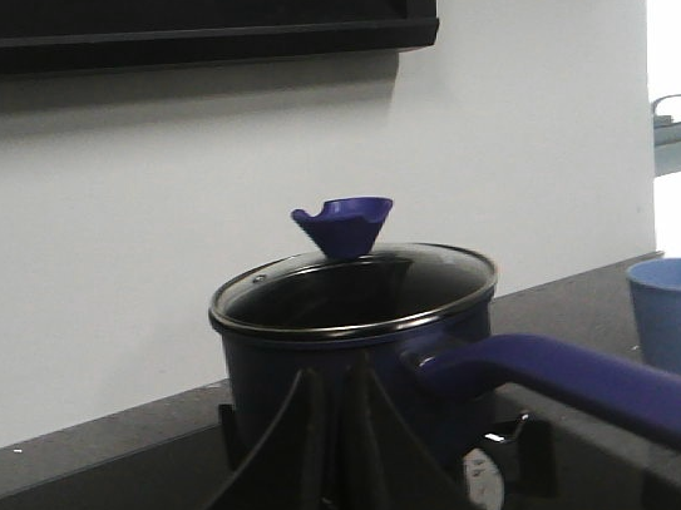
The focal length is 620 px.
camera-nearest of pixel x=55, y=169 and pixel x=642, y=450: Pixel x=642, y=450.
range to pixel x=354, y=397: 94 mm.
pixel x=572, y=313 depth (from camera): 679 mm.
depth reading for pixel x=80, y=385: 574 mm.
spatial distance pixel x=80, y=385 to pixel x=354, y=397: 546 mm.
pixel x=161, y=45 distance from lens: 495 mm.
